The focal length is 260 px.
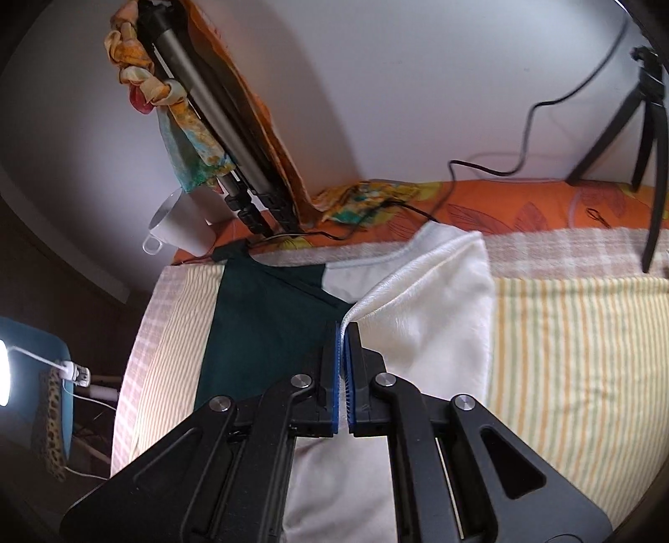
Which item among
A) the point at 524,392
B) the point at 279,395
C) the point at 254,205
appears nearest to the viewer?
the point at 279,395

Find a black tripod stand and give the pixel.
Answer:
(652,125)

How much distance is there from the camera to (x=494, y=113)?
170mm

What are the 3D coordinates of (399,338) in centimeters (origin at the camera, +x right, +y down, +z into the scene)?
(4.5, 5.0, 16.8)

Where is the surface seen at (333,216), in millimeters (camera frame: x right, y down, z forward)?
(1, -53, 282)

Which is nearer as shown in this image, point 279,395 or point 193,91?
point 279,395

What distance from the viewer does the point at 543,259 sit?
16.3 cm

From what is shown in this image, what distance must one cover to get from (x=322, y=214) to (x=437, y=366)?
0.664 feet

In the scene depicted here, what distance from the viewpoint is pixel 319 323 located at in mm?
215

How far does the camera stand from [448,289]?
173mm

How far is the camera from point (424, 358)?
16.0cm

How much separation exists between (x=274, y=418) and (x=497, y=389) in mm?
154

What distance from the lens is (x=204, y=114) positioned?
178 millimetres

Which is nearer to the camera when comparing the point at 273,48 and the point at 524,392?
the point at 524,392

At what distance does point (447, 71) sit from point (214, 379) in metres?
0.36

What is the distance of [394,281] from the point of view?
0.545 feet

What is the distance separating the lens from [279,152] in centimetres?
22.5

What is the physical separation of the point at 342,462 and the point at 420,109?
29.4 cm
